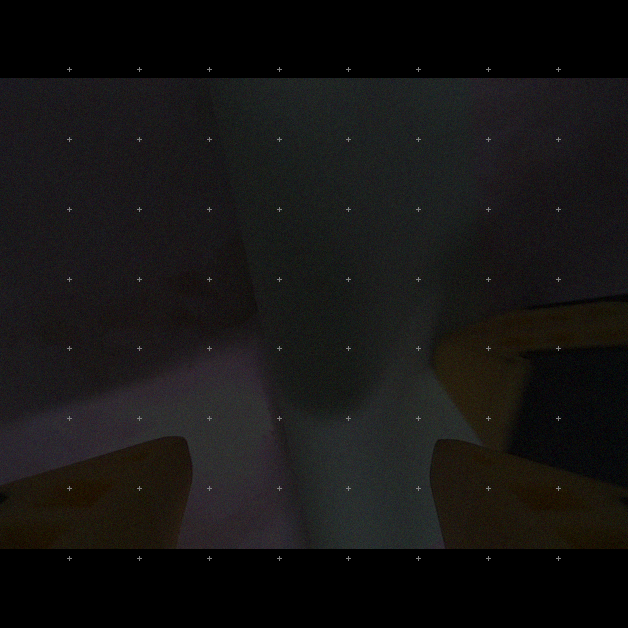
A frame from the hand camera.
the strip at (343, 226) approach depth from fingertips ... 2.1 inches.
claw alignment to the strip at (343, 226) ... Right by 0.4 inches, up by 1.7 inches.
